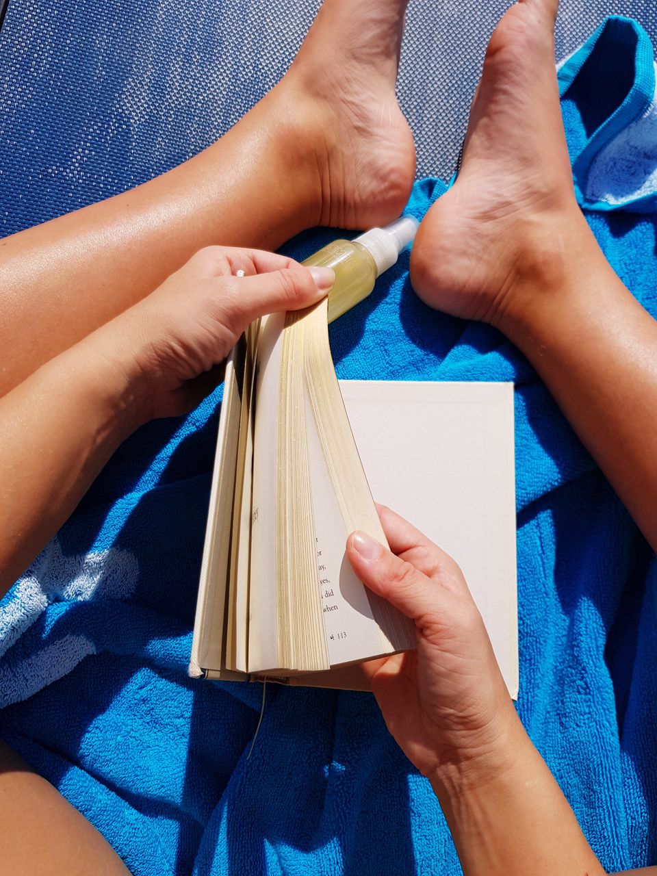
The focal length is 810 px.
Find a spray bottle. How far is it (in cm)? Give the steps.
Location: (362, 262)
Opposite edges: (328, 293), (413, 217)
Size in pixels = sqrt((413 - 328)**2 + (293 - 217)**2) = 114 px
True size ~ 7.6 cm
Distance from the camera = focal length * true size / size in pixels = 810 * 7.6 / 114 = 54.0 cm
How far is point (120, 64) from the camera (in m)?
0.641
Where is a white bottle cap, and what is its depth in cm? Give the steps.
Location: (389, 241)
Opposite edges: (371, 255), (416, 220)
Size in pixels = sqrt((416 - 371)**2 + (255 - 220)**2) = 57 px
True size ~ 3.9 cm
Distance from the camera = focal length * true size / size in pixels = 810 * 3.9 / 57 = 55.4 cm
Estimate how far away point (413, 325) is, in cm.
57.9
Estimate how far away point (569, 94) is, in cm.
63.0
